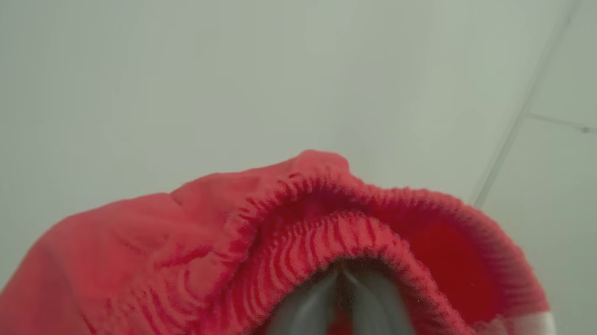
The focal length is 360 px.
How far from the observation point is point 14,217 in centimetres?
42.7

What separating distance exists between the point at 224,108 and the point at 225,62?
58mm

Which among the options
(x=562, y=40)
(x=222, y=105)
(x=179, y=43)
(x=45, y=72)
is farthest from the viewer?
(x=562, y=40)

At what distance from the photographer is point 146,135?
0.46m

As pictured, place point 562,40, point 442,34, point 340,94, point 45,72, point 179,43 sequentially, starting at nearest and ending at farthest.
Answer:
point 45,72, point 179,43, point 340,94, point 442,34, point 562,40

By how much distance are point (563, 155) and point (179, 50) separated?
3.107ft

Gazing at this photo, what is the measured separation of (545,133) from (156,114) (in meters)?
0.95

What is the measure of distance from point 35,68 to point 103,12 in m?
0.09

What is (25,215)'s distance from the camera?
0.43 metres

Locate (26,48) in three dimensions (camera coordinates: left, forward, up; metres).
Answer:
(0.260, 0.372, 0.114)

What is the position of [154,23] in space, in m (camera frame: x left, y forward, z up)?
(0.155, 0.416, 0.156)

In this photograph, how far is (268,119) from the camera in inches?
20.67

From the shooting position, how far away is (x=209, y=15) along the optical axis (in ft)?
1.43

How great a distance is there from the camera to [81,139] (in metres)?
0.43

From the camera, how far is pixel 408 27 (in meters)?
0.57

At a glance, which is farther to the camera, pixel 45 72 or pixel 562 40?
pixel 562 40

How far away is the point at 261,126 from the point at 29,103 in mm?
256

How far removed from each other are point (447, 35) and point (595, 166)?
22.01 inches

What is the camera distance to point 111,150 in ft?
1.48

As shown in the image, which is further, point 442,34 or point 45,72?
point 442,34

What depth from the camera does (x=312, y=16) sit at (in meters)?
0.49

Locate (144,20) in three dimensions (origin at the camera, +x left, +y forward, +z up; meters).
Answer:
(0.164, 0.410, 0.157)

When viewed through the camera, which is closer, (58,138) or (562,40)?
(58,138)
